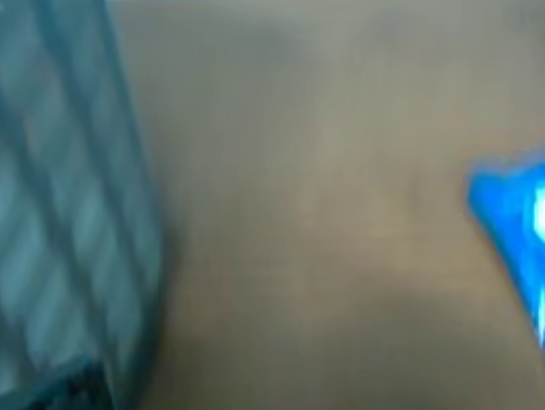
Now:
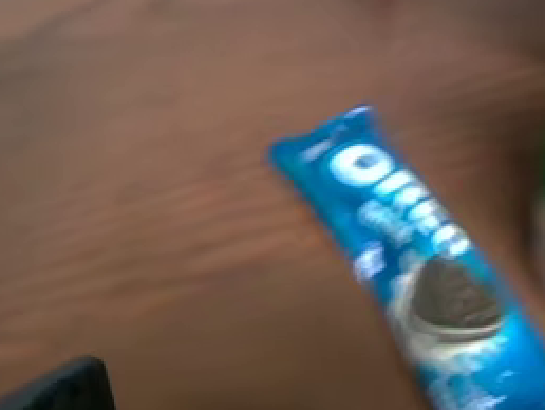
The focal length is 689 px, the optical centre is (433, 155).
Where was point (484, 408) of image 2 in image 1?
out of view
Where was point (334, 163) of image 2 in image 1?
[534, 217]
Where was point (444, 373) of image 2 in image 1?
out of view
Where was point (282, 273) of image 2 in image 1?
[462, 309]
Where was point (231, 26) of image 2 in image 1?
[447, 64]
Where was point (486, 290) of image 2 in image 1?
out of view
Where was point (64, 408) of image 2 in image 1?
on the gripper
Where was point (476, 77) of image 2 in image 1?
out of view
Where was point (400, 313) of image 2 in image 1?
out of view
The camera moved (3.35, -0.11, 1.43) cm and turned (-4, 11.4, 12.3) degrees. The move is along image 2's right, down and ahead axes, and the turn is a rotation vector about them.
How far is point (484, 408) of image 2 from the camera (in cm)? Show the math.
Match in image 1: out of view, so can't triangulate
Estimated depth: about 26.3 cm
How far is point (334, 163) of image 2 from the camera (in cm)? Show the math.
Match in image 1: (534, 217)
Lens distortion: small
Without the rotation = (534, 217) rotated by (4, -11.4, -12.3) degrees = (403, 161)
Shift in x = 403 - 334 = 69 px
Pixels from centre = 403 - 433 = -30 px
Depth = (focal length * move right - pixels from centre * move ahead) / shift = (689 * 3.35 - (-30) * 1.43) / 69 = (2308.15 - (-42.9)) / 69 = 2351.05 / 69 = 34.1 cm
